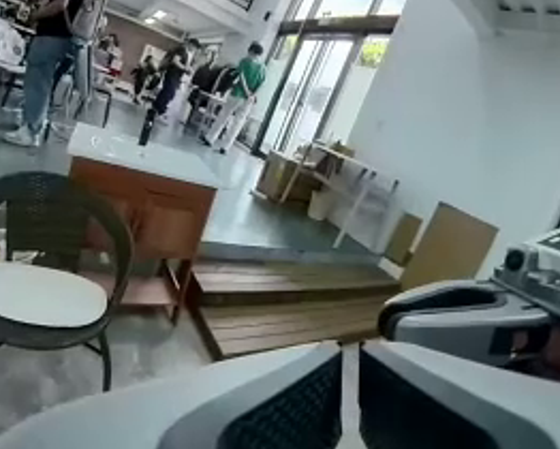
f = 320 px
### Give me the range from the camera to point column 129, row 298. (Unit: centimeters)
Maybe 153.0cm.

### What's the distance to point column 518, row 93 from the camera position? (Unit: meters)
Maybe 2.137m.

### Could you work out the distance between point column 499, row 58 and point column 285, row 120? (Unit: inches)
That's roughly 145.7in.

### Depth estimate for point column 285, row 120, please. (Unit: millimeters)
About 5431mm from the camera.

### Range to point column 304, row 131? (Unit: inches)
Its depth is about 195.8in.

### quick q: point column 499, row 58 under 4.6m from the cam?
Yes.

